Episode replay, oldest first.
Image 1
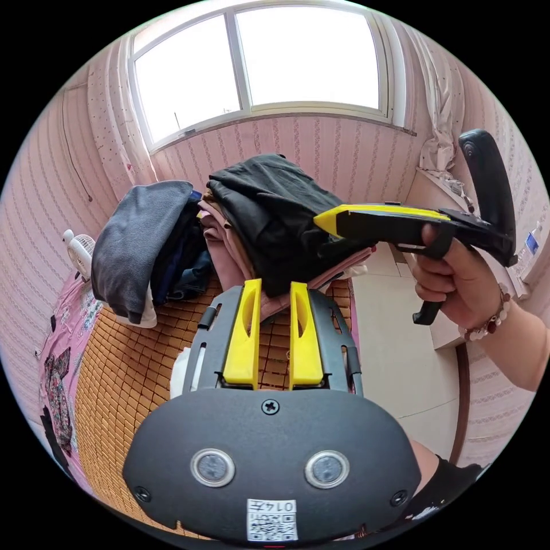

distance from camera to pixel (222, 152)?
91.0 cm
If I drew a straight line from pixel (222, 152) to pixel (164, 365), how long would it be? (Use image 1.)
129.8 cm
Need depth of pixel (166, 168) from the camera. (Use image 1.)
97.9 cm
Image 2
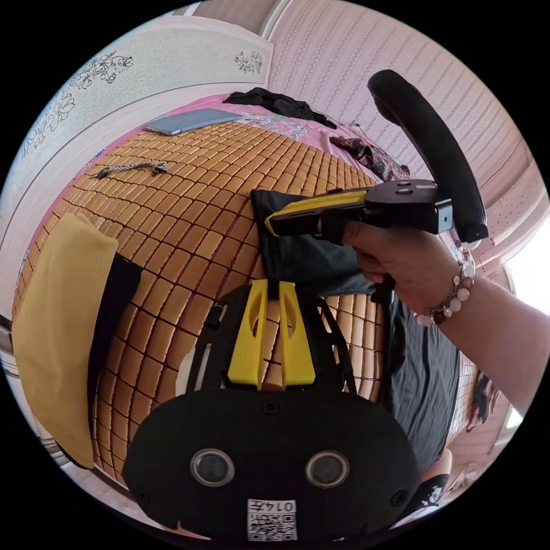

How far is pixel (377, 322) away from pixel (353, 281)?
7.9 cm
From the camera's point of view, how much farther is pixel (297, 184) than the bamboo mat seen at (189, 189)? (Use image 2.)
8.3 cm
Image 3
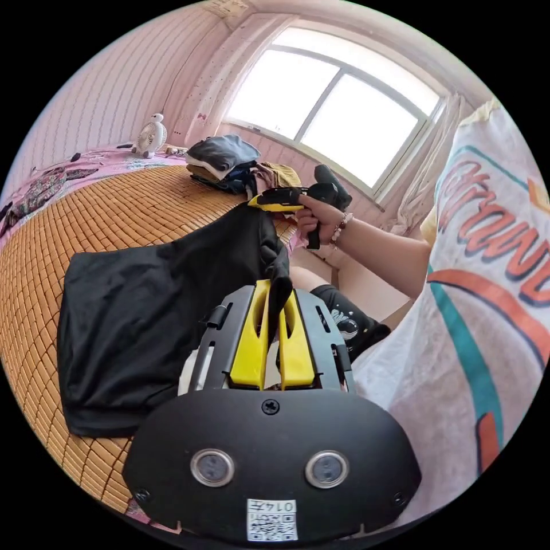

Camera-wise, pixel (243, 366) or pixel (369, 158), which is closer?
Pixel (243, 366)
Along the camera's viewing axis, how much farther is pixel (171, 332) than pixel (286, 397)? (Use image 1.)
29.9 cm
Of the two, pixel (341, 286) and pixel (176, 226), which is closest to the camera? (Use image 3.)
Pixel (176, 226)
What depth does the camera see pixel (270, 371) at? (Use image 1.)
28.4 cm
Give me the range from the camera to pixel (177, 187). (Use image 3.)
55.0 cm
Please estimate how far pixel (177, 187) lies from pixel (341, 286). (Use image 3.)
172.6 cm
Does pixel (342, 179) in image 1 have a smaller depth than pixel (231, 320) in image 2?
No
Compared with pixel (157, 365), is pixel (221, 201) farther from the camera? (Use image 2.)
Yes
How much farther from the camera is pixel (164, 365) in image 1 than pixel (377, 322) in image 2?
8.2 cm
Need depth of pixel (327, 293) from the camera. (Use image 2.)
19.8 cm
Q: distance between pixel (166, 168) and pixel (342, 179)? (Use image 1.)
144.3 cm
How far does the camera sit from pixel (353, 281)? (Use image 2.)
21.2 cm
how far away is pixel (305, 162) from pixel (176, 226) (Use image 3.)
152.9 cm
